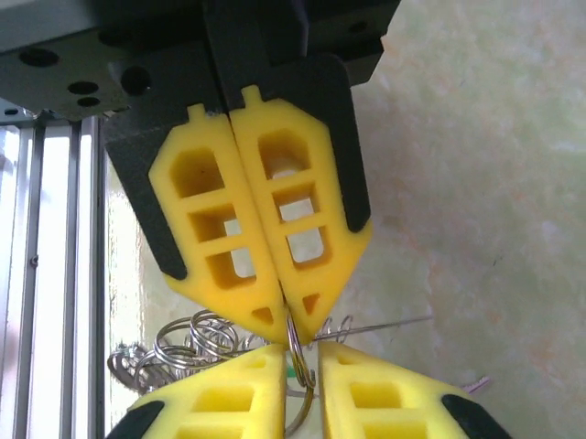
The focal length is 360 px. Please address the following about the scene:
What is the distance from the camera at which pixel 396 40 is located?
0.385 m

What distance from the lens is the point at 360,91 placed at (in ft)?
1.181

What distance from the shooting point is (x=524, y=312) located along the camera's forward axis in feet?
1.016

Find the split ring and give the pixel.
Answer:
[300,352]

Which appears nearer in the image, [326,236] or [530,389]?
[326,236]

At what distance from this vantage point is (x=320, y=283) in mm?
88

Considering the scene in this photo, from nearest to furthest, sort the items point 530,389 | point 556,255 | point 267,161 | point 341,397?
1. point 341,397
2. point 267,161
3. point 530,389
4. point 556,255

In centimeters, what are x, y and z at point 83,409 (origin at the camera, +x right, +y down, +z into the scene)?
(-15.3, 13.7, 25.5)

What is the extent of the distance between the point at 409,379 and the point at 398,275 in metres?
0.247

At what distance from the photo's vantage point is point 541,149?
1.191 ft

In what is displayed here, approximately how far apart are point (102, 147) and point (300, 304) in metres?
0.299

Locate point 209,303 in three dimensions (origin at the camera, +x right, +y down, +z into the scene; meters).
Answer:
(-0.021, 0.020, 0.087)

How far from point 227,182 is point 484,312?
302 mm

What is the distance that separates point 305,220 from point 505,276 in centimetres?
30.4

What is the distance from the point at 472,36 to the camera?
1.309ft

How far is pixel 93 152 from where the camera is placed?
312mm

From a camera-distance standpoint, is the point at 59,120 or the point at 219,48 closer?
the point at 219,48

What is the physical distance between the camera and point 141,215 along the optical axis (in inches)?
3.13
